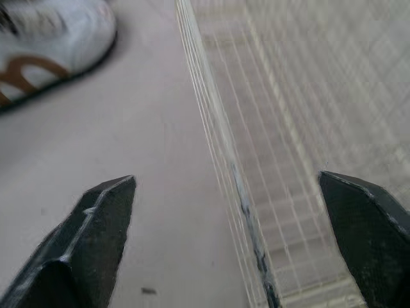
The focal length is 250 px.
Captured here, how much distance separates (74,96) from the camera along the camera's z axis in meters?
0.236

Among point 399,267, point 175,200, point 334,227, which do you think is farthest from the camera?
point 175,200

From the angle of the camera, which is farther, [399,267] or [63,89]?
[63,89]

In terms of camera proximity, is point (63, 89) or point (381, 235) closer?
point (381, 235)

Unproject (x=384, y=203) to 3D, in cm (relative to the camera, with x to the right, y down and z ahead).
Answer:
(4.9, 1.3, 6.7)

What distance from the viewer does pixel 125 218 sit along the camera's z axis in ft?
0.292

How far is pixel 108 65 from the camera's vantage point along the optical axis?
251mm

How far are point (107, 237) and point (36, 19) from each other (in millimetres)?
219

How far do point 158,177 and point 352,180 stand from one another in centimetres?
15.1

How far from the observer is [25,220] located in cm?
19.2

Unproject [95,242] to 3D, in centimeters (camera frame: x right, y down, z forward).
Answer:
(-2.9, 2.3, 6.6)

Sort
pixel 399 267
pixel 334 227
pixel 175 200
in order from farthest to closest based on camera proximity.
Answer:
1. pixel 175 200
2. pixel 334 227
3. pixel 399 267

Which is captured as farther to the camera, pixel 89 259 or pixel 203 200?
pixel 203 200

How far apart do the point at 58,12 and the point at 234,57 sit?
6.64 inches

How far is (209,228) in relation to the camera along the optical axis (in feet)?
0.621

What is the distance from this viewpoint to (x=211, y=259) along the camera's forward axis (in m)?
0.181

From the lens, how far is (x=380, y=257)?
2.59 inches

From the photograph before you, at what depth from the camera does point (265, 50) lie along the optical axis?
0.261m

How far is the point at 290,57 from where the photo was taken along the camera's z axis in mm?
257

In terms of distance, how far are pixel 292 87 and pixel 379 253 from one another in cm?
20.0

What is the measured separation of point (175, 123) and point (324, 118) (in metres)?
0.135

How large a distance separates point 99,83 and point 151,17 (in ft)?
0.327

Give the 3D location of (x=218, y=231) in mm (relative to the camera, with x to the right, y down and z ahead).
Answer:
(10, 58, 189)
